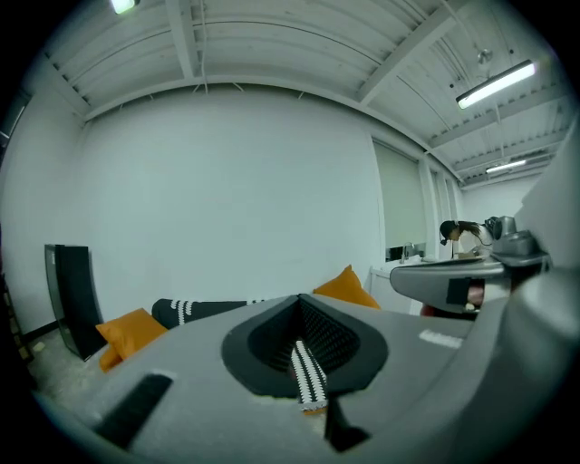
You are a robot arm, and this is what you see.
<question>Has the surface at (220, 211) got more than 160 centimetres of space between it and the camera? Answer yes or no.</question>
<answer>No</answer>
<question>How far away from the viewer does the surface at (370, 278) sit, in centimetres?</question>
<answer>The depth is 127.9 centimetres.</answer>
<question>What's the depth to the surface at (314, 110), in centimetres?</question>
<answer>Approximately 122.4 centimetres.</answer>
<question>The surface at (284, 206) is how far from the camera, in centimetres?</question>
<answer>107.9 centimetres from the camera.</answer>
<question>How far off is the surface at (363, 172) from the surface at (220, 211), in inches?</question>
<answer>Roughly 56.8 inches.</answer>
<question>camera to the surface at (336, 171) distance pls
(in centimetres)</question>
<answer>I'd estimate 123.3 centimetres.</answer>
